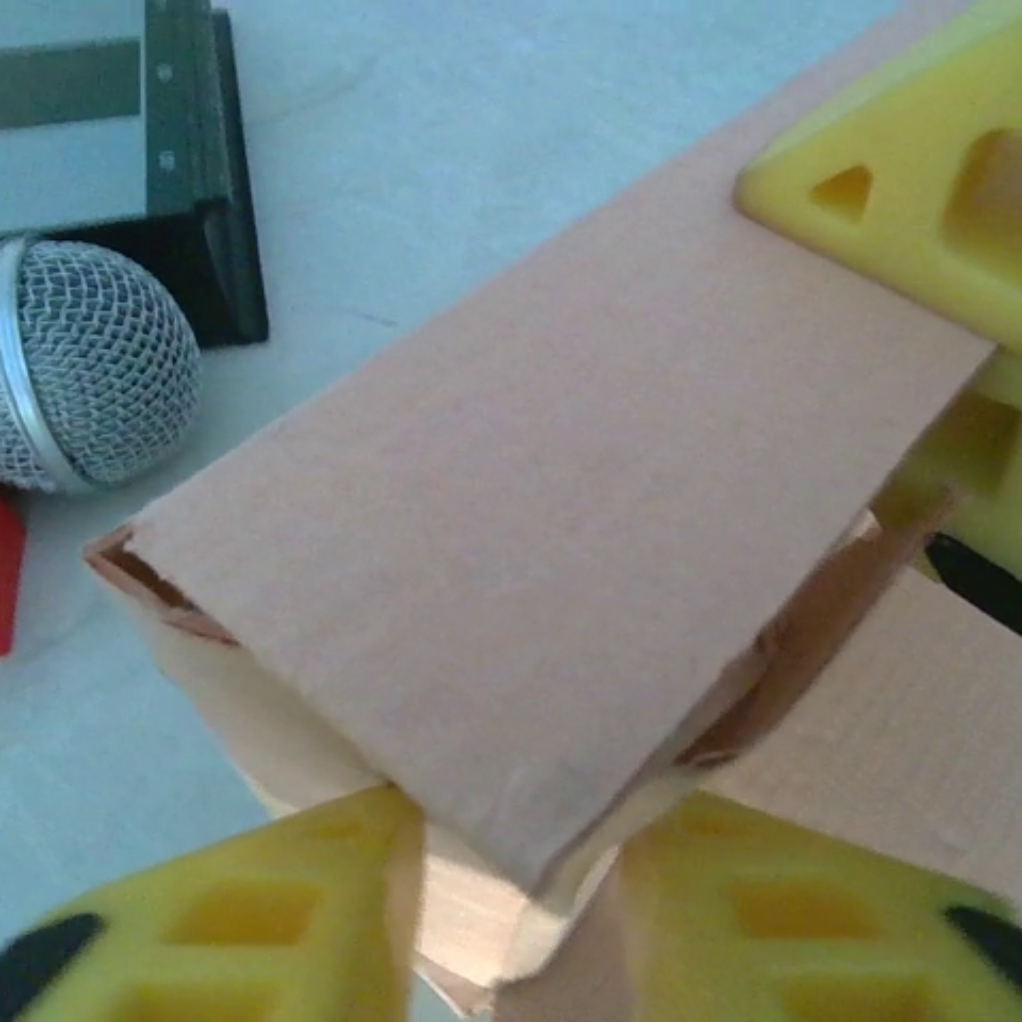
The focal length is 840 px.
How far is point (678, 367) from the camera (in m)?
0.07
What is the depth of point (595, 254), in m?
0.08
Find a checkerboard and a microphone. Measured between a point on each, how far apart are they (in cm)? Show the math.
Checkerboard: pixel (1, 118), depth ≈ 19.8 cm
Microphone: pixel (43, 371), depth ≈ 14.8 cm
Gap in the image plane ≈ 7.9 cm
Depth gap = 19.8 - 14.8 = 5.0 cm
Distance = √(gap in the image plane² + depth gap²) = √(7.9² + 5.0²) = 9.3 cm
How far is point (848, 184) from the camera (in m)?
0.07
